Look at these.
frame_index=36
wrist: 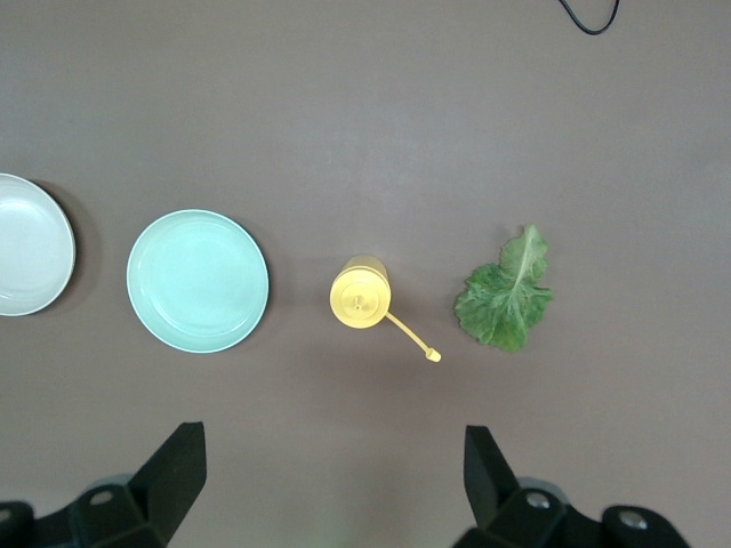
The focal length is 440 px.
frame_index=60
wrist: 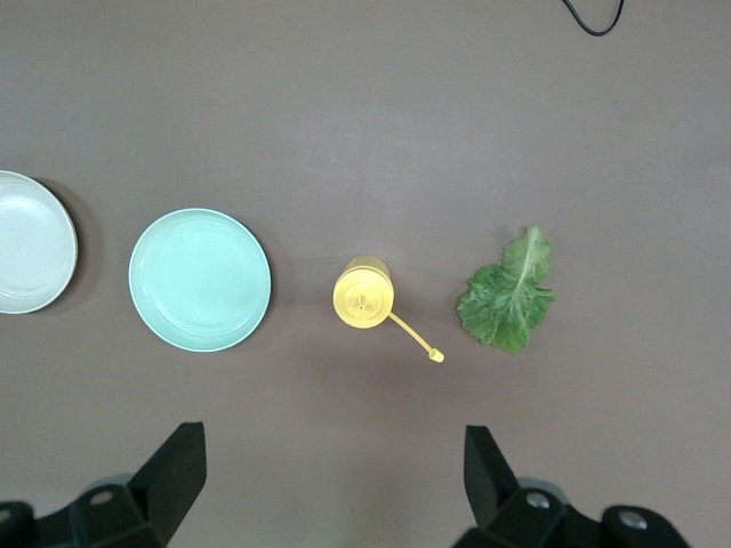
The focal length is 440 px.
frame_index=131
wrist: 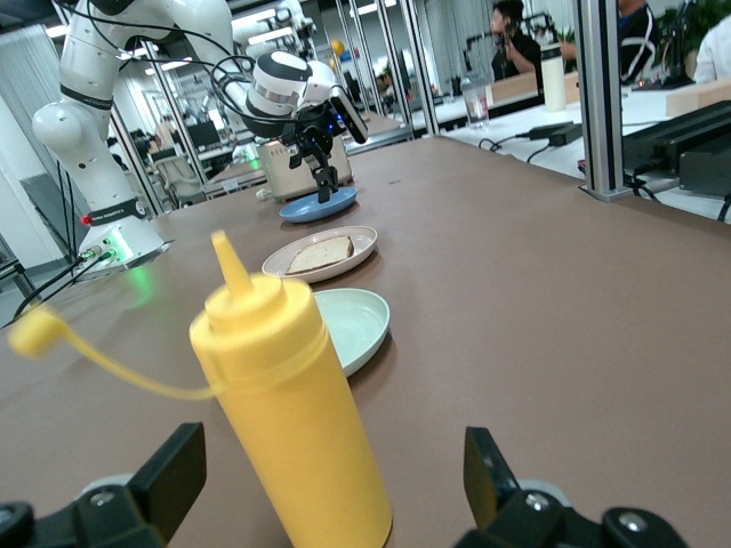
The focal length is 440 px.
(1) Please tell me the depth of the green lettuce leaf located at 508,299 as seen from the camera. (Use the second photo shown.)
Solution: ~58.9 centimetres
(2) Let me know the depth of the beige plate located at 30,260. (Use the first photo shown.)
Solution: ~62.0 centimetres
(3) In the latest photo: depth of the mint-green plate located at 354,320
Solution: ~50.7 centimetres
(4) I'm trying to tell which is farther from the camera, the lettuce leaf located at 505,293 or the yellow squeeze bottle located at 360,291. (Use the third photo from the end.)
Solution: the lettuce leaf
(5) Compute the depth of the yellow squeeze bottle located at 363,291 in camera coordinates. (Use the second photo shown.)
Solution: ~44.4 centimetres
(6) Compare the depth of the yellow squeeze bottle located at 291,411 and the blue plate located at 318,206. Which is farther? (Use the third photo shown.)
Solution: the blue plate
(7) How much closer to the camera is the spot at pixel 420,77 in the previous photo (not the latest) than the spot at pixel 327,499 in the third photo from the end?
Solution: 8.6 centimetres
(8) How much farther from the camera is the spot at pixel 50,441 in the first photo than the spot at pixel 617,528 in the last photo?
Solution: 57.8 centimetres
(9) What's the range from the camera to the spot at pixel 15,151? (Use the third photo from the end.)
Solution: ~61.5 centimetres
